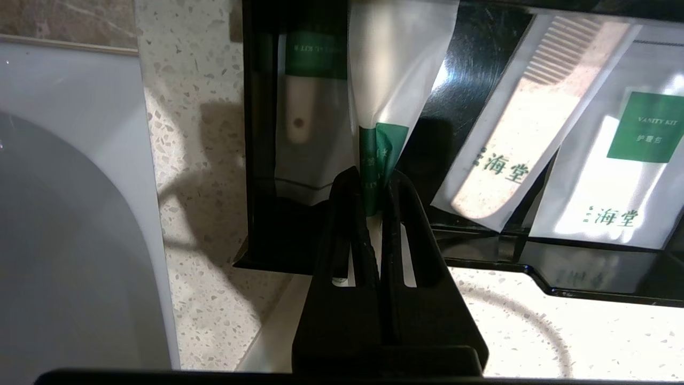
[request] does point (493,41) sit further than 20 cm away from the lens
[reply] No.
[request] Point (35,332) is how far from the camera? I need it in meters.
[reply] Somewhere near 1.063 m.
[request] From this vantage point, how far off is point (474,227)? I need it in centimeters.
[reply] Somewhere near 17.3 cm.
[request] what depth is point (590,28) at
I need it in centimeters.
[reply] Looks like 13.2 cm.
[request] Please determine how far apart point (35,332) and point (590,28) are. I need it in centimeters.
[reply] The distance is about 148.5 cm.
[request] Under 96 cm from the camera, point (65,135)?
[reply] Yes.
